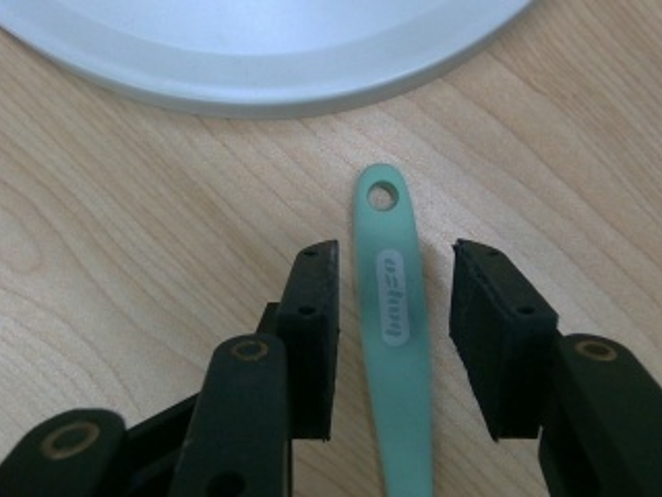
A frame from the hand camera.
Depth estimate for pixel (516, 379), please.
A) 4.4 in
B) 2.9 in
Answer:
B
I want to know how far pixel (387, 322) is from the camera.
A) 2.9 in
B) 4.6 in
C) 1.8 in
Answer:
B
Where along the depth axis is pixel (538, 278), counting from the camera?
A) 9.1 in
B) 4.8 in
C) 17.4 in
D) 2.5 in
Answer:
B
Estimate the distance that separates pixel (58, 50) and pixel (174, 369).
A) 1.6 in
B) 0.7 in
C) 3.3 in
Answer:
C
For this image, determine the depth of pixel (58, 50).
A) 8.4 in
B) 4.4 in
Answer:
B
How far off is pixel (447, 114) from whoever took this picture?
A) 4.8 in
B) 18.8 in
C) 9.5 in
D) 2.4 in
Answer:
A
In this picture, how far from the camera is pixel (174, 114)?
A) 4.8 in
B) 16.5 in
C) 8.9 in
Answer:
A
